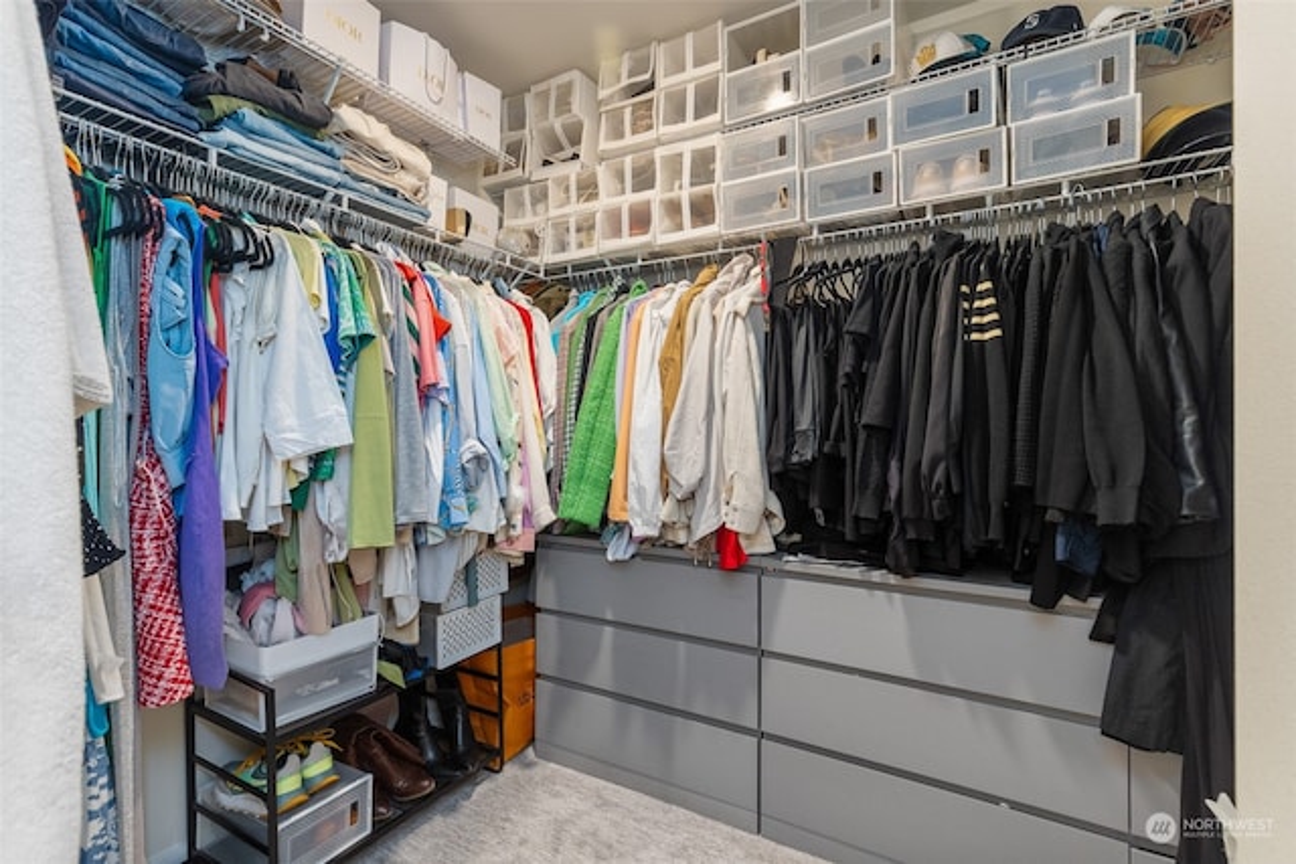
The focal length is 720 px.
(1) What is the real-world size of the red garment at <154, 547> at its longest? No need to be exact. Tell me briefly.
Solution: My estimate is 3 ft.
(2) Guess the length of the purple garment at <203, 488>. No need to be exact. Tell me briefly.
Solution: 3 ft, roughly.
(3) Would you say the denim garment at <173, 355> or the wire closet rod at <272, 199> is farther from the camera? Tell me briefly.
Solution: Probably the wire closet rod.
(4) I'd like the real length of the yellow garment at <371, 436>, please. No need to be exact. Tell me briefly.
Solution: It measures roughly 2 ft.
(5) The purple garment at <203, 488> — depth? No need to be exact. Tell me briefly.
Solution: Roughly 5 ft from the viewpoint.
